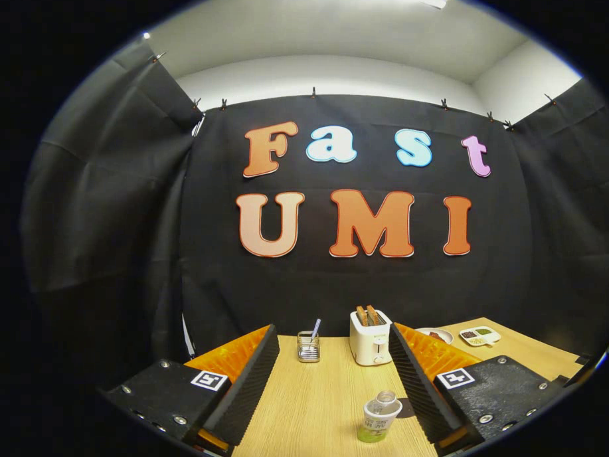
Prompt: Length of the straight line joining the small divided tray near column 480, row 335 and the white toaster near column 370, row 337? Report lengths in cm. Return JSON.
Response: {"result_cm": 52}

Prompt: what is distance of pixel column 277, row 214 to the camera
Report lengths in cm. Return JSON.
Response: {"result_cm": 93}

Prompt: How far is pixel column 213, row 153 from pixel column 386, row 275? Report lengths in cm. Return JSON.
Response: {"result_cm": 109}

